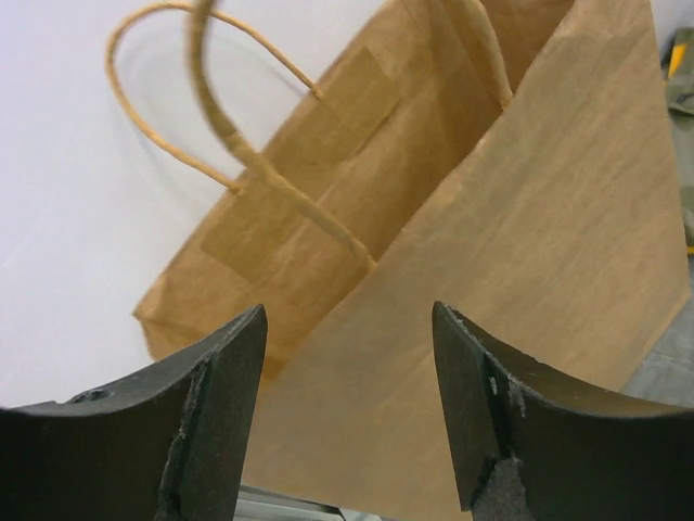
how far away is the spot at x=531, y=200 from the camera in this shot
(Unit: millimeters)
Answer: ~192 millimeters.
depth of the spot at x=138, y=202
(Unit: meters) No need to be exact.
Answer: ~0.26 meters.
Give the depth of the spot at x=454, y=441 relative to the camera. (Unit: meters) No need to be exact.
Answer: ~0.12 meters.
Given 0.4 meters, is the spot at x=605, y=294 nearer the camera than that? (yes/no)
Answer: Yes.
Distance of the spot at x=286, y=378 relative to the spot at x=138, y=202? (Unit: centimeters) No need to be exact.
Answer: ~17 centimeters.
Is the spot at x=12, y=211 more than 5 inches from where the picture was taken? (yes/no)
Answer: Yes.
